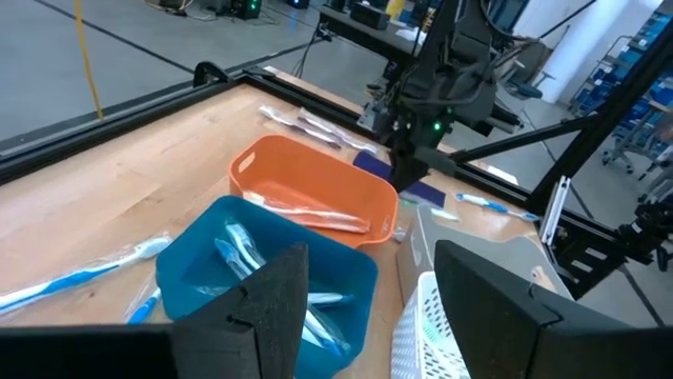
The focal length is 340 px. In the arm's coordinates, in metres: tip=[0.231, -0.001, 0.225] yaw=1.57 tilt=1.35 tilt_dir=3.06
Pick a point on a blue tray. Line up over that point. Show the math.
Blue tray: pixel (195, 274)
Spot straight below the gripper: below the picture
Offset right in the picture ≈ -0.082 m
Offset up in the picture ≈ 0.155 m
Picture right, in the arm's axes = (cos(yaw), sin(yaw)) = (cos(1.57), sin(1.57)) = (0.001, 1.000)
Picture up, in the arm's axes = (-sin(yaw), cos(yaw)) = (-1.000, 0.001)
Move = offset right × picture right + offset up × picture up = -0.082 × (0.001, 1.000) + 0.155 × (-1.000, 0.001) = (-0.155, -0.082) m
New position = tip + move = (0.231, -0.001) + (-0.155, -0.082) = (0.076, -0.083) m
Length of the move = √((-0.155)² + (-0.082)²) = 0.175 m
Lined up before the move (within 0.02 m)? 0.175 ≥ 0.02, so no
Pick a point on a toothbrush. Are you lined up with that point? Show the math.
Toothbrush: pixel (19, 298)
Spot straight below the gripper: below the picture
Offset right in the picture ≈ -0.199 m
Offset up in the picture ≈ 0.098 m
Picture right, in the arm's axes = (cos(yaw), sin(yaw)) = (cos(1.57), sin(1.57)) = (0.001, 1.000)
Picture up, in the arm's axes = (-sin(yaw), cos(yaw)) = (-1.000, 0.001)
Move = offset right × picture right + offset up × picture up = -0.199 × (0.001, 1.000) + 0.098 × (-1.000, 0.001) = (-0.098, -0.199) m
New position = tip + move = (0.231, -0.001) + (-0.098, -0.199) = (0.133, -0.200) m
Length of the move = √((-0.098)² + (-0.199)²) = 0.222 m
Lined up (within 0.02 m)? 0.222 ≥ 0.02, so no
